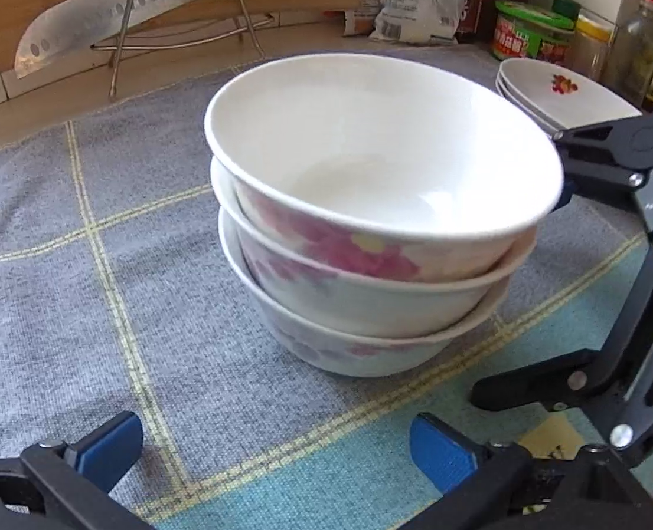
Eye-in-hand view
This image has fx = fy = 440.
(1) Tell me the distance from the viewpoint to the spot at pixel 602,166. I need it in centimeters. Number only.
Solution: 17.7
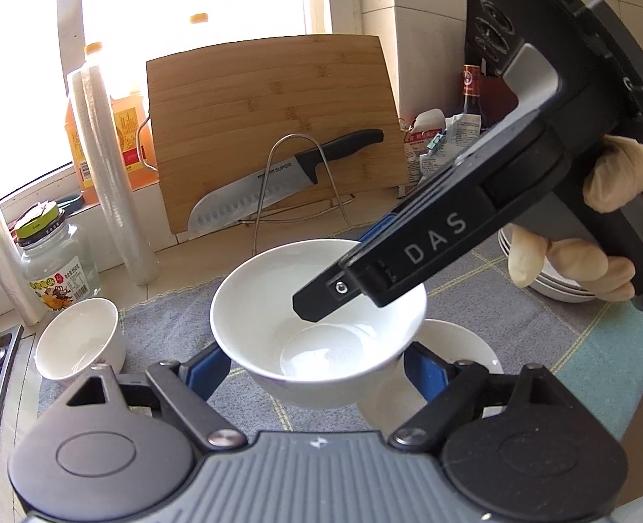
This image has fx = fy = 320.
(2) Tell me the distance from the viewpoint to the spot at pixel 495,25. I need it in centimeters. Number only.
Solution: 8.9
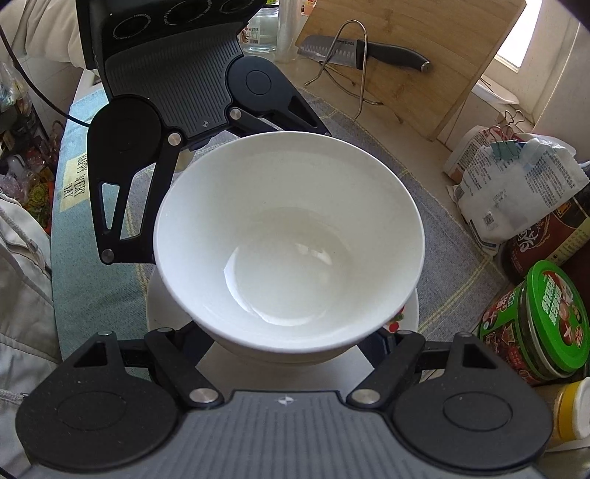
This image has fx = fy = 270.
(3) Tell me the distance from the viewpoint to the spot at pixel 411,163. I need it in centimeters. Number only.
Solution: 32.2
